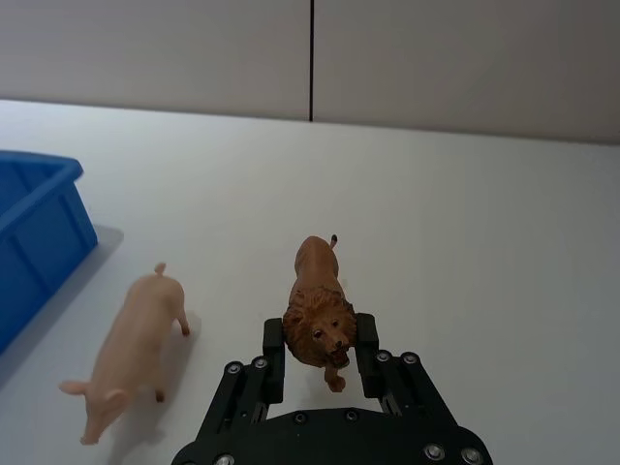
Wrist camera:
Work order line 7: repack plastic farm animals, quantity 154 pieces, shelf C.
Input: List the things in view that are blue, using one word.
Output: Bin
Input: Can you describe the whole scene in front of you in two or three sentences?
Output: A toy lion is between the fingers of my black gripper, above a plain white surface. A pinkish toy pig stands to the left, near a blue plastic bin that is partly out of view. Behind the surface is a pale wall or panel with a dark vertical line.
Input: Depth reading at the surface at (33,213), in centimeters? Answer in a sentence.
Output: From where the picture was taken, the surface at (33,213) is about 23.5 centimeters away.
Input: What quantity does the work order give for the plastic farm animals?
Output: 154 pieces
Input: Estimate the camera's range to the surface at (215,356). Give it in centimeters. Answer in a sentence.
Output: Measured from the camera, the surface at (215,356) is 23.4 centimeters away.
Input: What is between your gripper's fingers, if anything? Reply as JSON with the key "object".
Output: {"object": "toy lion"}
